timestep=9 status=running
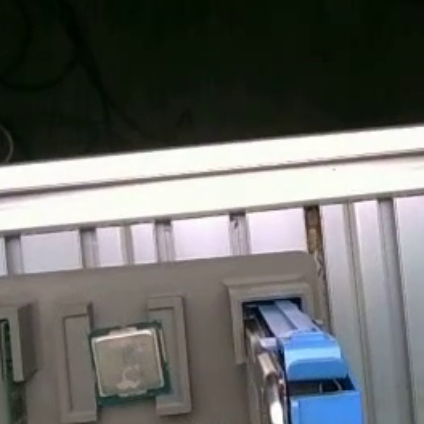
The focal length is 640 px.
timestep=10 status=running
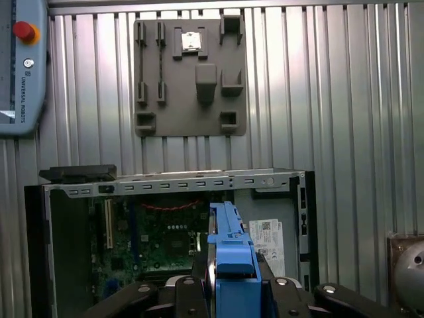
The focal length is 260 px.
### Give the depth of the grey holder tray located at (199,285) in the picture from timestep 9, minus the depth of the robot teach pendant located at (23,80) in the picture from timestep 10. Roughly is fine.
-5 inches

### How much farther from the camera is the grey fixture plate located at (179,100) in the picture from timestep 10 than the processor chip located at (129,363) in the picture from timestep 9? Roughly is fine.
7 inches

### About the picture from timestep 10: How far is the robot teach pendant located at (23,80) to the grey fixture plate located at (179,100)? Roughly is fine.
11 inches

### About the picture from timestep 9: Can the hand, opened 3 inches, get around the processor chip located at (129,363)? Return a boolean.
True

